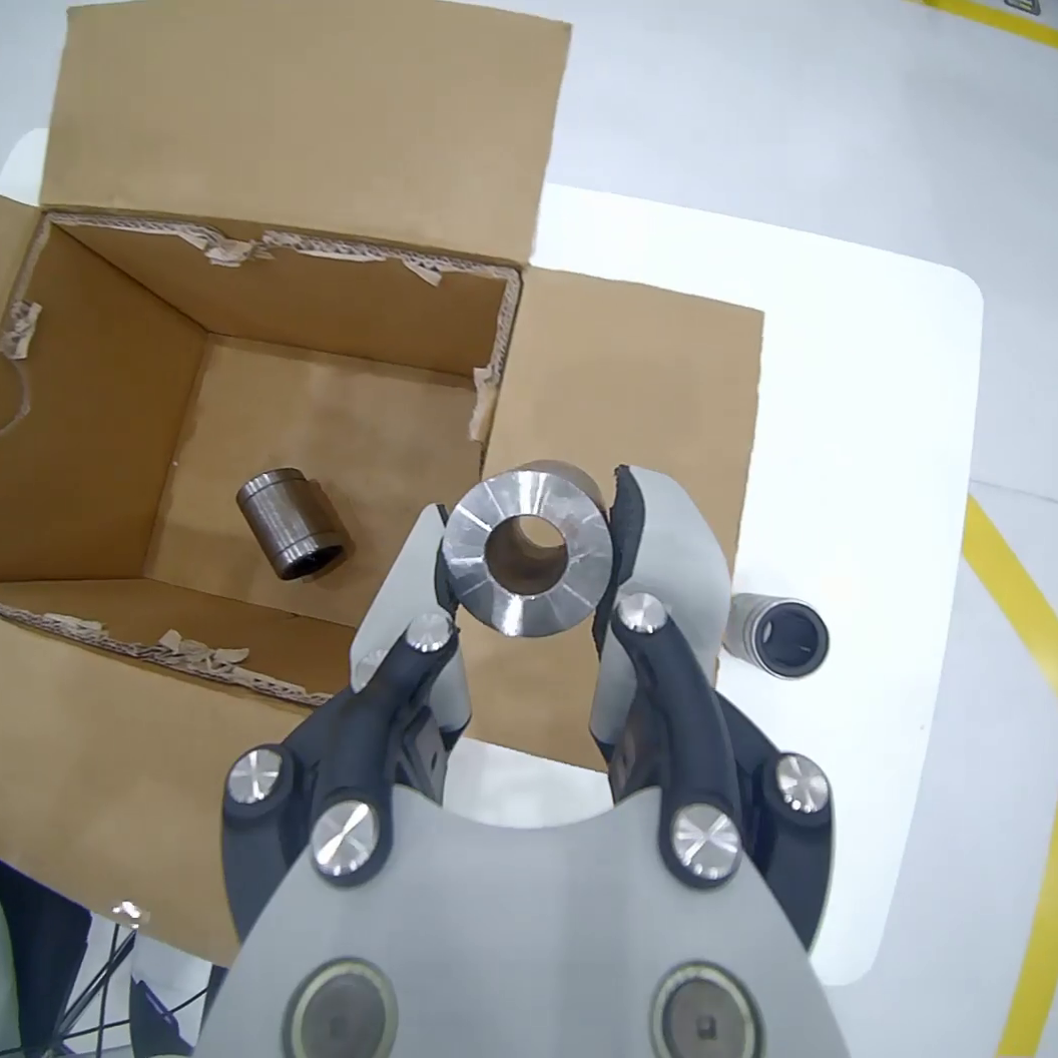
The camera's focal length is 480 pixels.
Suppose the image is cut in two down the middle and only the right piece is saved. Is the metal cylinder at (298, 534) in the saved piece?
no
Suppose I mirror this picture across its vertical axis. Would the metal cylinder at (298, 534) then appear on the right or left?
right
